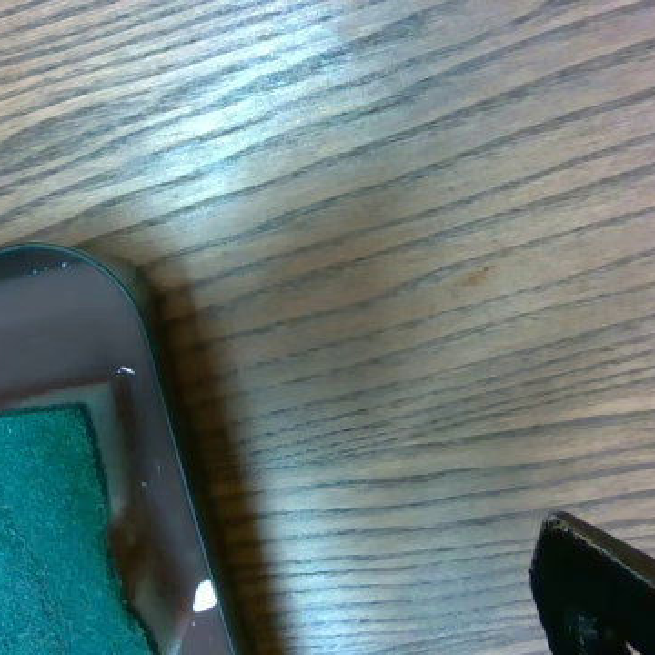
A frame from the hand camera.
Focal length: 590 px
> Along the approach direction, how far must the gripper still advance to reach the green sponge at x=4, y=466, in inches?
2.2
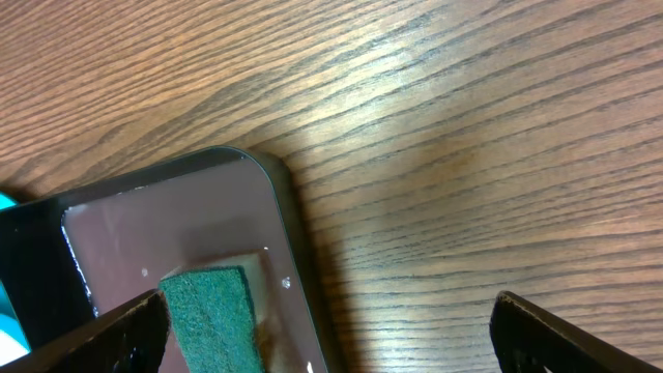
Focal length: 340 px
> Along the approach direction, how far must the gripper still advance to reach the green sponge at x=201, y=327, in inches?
2.2
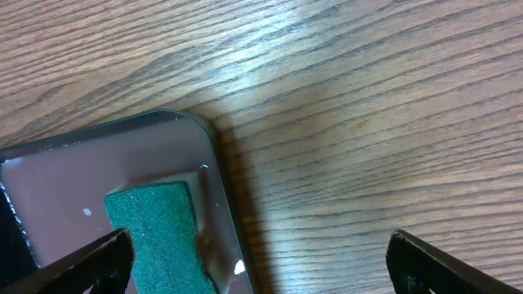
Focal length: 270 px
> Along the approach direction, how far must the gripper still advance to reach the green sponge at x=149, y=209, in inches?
2.2
